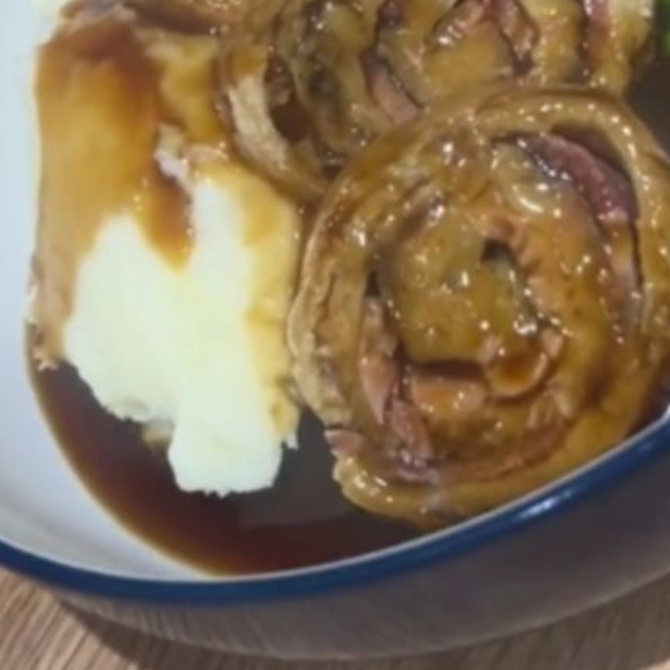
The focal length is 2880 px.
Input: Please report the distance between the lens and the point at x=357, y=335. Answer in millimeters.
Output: 473 millimetres
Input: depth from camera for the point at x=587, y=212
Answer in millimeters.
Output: 470 millimetres
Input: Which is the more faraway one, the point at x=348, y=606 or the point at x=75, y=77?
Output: The point at x=75, y=77
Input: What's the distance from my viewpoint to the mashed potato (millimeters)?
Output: 519 millimetres
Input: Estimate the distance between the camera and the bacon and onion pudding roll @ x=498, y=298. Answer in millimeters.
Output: 467 millimetres
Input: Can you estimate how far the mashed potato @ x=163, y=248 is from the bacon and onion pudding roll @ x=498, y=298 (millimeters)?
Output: 80 millimetres
